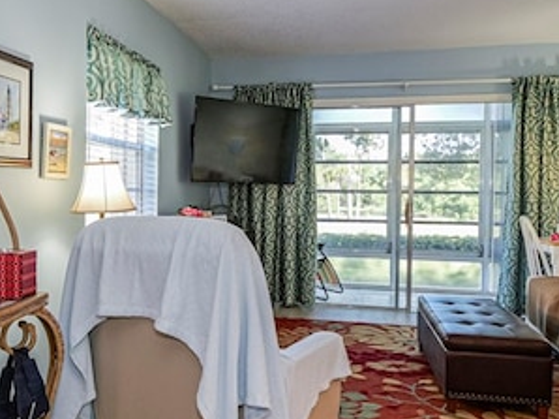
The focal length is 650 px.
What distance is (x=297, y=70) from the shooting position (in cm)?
676

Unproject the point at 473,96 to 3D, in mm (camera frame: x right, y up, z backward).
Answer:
(1774, 1065, -6467)

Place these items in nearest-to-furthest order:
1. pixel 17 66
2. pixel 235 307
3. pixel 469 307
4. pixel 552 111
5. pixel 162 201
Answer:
1. pixel 235 307
2. pixel 17 66
3. pixel 469 307
4. pixel 162 201
5. pixel 552 111

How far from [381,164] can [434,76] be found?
3.31ft

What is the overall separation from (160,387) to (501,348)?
1998mm

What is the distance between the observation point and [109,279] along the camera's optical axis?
2265 mm

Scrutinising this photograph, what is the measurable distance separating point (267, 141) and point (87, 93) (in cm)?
282

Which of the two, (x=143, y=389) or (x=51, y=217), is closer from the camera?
(x=143, y=389)

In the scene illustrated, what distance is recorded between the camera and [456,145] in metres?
6.91

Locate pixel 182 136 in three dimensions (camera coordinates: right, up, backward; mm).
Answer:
(-903, 678, -5960)

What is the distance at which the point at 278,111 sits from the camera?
20.8 feet

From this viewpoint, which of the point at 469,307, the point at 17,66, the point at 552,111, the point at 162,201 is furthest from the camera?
the point at 552,111

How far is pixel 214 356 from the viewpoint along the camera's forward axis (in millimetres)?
2116

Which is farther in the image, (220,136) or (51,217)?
(220,136)

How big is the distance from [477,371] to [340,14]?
282 centimetres

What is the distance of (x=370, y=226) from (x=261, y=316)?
5.03 m

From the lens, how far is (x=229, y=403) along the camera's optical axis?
84.2 inches

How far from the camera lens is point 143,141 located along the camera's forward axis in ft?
16.4

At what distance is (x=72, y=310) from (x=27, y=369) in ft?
1.36

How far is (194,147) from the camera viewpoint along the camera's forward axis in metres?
5.84

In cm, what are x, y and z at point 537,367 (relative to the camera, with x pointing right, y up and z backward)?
(127, -79, -360)

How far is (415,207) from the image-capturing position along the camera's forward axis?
272 inches

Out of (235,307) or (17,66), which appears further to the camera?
(17,66)
